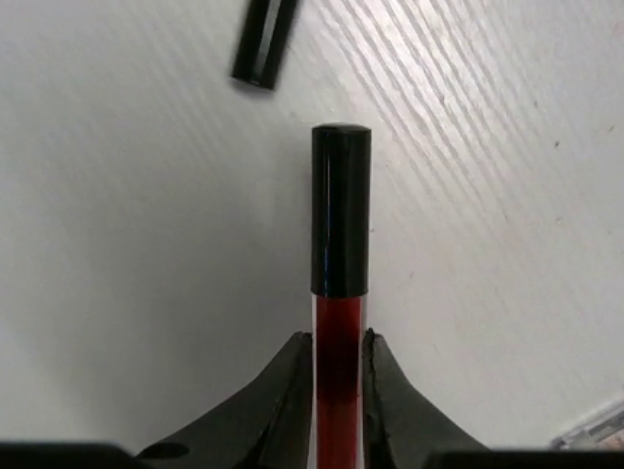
[request] Check whether the distance from the camera to the surface at 356,416 exceeds 90 mm. (yes/no)
[reply] Yes
[request] Check whether the distance from the camera to the surface at 90,60 exceeds 70 mm. (yes/no)
[reply] Yes
[request] Check whether the distance from the camera to the surface at 462,67 exceeds 79 mm. (yes/no)
[reply] Yes
[request] Check whether the distance from the camera to the surface at 604,143 exceeds 100 mm. (yes/no)
[reply] Yes
